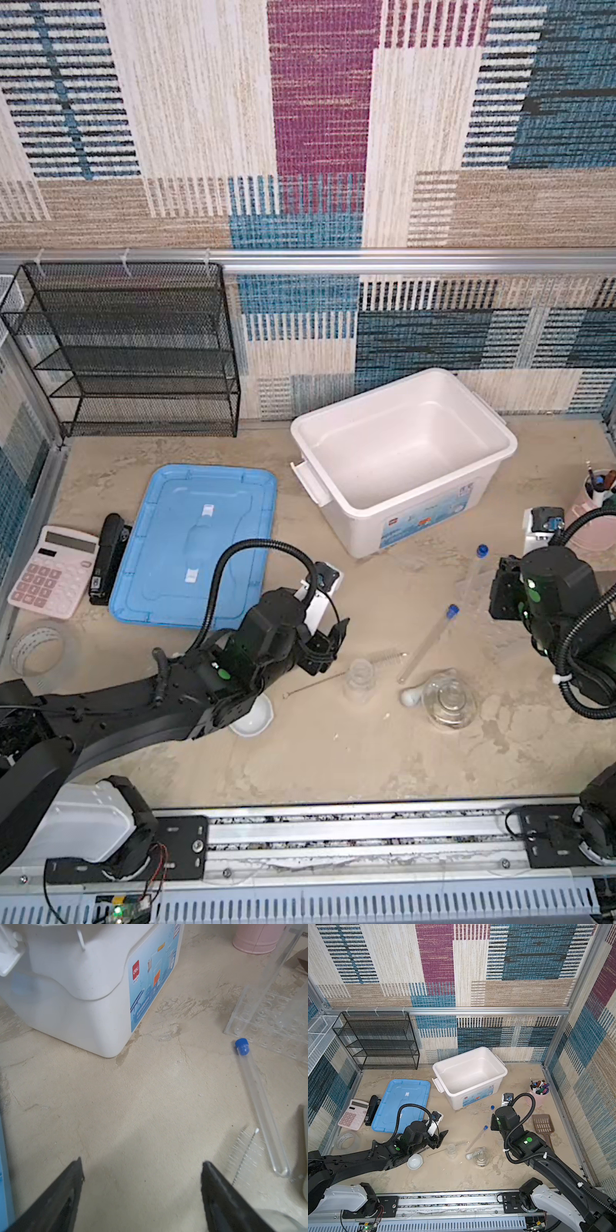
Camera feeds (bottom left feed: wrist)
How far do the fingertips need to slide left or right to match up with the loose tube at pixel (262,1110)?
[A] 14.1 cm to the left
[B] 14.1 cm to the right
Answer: B
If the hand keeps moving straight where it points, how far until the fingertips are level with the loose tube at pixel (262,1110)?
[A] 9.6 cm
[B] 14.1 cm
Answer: A
